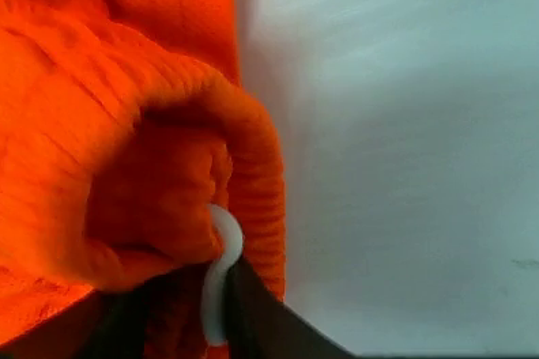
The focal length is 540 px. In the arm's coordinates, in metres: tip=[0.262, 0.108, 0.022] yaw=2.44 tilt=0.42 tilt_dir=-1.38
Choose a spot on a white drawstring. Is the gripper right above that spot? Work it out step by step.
White drawstring: at (222, 264)
Spot straight below the gripper: (187, 260)
Gap right in the picture ≈ 0.015 m
Gap up in the picture ≈ 0.015 m
Picture right, in the arm's axes = (cos(yaw), sin(yaw)) = (cos(2.44), sin(2.44)) = (-0.764, 0.645)
Picture up, in the arm's axes = (-sin(yaw), cos(yaw)) = (-0.645, -0.764)
Move = gap right · picture right + gap up · picture up = 0.015 · (-0.764, 0.645) + 0.015 · (-0.645, -0.764) = (-0.021, -0.002) m
Target = tip + move = (0.262, 0.108) + (-0.021, -0.002) = (0.241, 0.106) m
Distance to move = √((-0.021)² + (-0.002)²) = 0.021 m
Lined up (within 0.02 m)? 0.021 ≥ 0.02, so no
